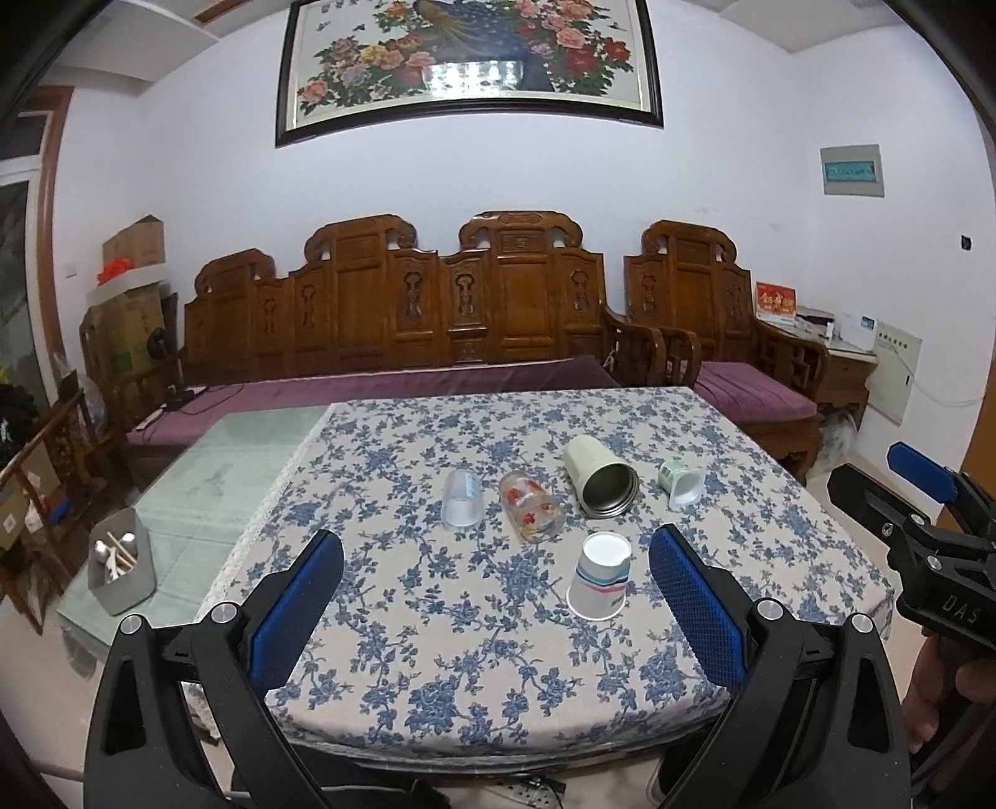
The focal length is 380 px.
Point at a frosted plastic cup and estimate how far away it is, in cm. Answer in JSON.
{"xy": [462, 498], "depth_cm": 51.0}
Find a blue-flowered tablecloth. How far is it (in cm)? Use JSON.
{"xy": [435, 622], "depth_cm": 38.4}
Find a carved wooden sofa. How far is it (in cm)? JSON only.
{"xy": [399, 311], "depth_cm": 154.1}
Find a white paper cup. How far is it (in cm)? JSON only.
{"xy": [599, 577], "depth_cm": 35.6}
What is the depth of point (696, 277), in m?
1.524
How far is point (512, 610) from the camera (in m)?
0.401
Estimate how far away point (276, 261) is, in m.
1.477
